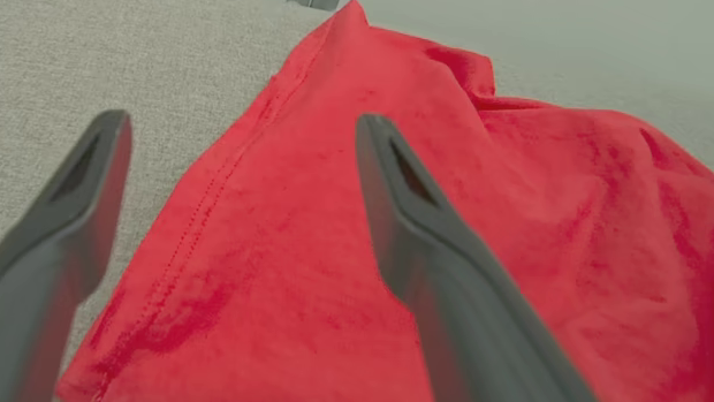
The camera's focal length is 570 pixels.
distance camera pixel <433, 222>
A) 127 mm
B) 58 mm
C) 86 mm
C) 86 mm
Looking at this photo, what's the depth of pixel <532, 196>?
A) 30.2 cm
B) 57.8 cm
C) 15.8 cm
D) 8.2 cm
A) 30.2 cm
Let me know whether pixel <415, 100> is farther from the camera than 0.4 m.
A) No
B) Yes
A) No
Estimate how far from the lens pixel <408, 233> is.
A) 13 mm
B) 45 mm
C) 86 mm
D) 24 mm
C) 86 mm
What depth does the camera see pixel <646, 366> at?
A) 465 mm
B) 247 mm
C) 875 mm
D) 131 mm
B) 247 mm
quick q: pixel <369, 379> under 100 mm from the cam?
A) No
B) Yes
A) No
